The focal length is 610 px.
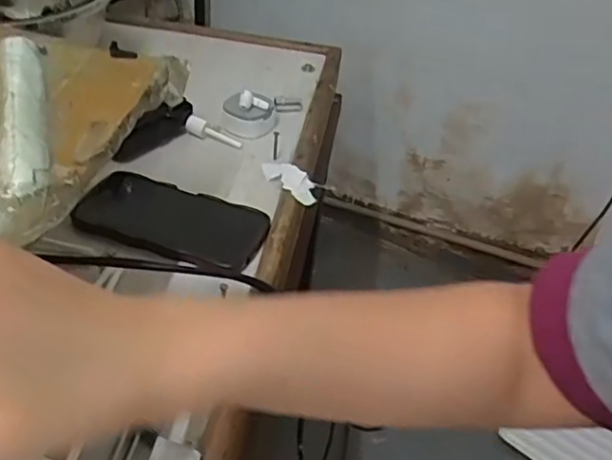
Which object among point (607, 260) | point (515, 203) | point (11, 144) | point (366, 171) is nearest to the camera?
point (607, 260)

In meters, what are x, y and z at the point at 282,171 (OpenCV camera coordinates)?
(-0.024, -0.060, 0.618)

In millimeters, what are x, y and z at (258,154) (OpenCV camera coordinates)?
(-51, -82, 656)

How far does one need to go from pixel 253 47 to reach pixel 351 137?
2.411 feet

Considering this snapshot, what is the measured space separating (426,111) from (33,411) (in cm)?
129.2

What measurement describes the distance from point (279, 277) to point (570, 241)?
1189 millimetres

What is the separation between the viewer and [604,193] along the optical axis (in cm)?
135.8

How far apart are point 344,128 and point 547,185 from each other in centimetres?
51.2

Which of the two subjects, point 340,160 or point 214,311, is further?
point 340,160

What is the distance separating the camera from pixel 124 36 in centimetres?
88.4

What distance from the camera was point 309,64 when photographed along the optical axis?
840 millimetres

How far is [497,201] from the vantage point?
4.989 ft

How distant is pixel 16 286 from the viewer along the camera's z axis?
0.612 ft

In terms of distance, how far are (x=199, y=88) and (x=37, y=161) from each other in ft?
1.649

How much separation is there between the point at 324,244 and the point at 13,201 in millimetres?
1465

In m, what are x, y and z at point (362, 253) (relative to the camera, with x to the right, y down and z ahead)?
(0.163, 0.067, 1.746)

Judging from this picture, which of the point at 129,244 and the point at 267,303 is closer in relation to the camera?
the point at 267,303

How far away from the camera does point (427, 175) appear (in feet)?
5.098

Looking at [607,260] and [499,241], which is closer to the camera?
[607,260]

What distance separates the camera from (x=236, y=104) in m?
0.669

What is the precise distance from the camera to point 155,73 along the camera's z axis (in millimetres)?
451

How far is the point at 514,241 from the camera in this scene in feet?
5.006

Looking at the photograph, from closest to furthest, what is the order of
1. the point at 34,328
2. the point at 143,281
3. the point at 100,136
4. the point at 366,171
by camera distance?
the point at 34,328 < the point at 100,136 < the point at 143,281 < the point at 366,171
